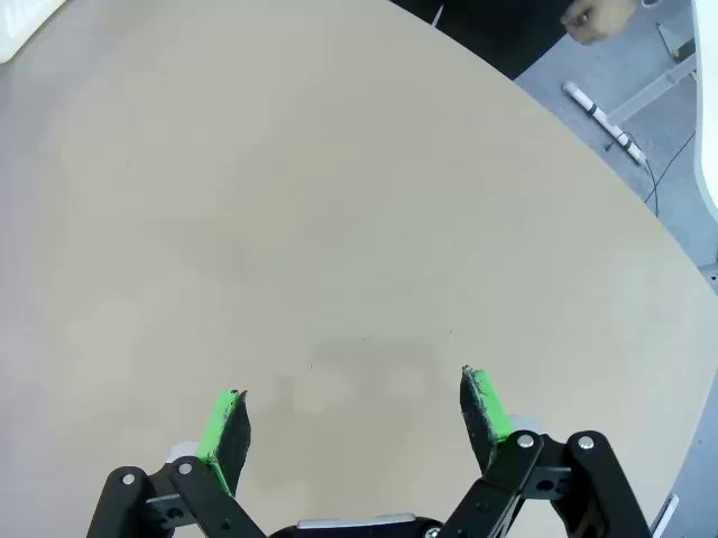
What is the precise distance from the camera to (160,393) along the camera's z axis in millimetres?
237

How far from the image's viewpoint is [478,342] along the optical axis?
276mm

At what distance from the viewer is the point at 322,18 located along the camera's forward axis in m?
0.296

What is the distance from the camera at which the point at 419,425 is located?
0.857ft

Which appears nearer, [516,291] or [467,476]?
[467,476]

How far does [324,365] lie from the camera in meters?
0.257

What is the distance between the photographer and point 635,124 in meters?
1.432

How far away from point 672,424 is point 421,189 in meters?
0.339

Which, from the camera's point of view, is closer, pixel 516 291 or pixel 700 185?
pixel 516 291

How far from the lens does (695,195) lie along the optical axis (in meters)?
1.469

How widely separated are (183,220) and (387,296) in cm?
14.8

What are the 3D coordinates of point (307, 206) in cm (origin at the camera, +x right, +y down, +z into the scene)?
(-3.4, -4.8, 27.1)

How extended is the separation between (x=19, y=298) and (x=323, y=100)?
0.276m

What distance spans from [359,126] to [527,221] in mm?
149

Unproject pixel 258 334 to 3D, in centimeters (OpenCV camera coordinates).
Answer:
(-6.4, 3.7, 25.3)

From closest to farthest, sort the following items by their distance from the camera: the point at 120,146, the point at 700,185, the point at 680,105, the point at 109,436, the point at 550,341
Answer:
1. the point at 109,436
2. the point at 120,146
3. the point at 550,341
4. the point at 700,185
5. the point at 680,105

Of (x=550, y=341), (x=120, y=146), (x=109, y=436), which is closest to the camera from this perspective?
(x=109, y=436)

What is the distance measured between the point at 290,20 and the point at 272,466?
34.3 centimetres

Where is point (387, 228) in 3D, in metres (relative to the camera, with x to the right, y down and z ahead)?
(0.020, -0.034, 0.278)

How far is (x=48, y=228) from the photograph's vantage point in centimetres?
23.7

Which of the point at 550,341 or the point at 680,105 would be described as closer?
the point at 550,341

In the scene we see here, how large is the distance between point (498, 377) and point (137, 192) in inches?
11.38

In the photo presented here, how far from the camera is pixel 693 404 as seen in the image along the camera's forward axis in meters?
0.306
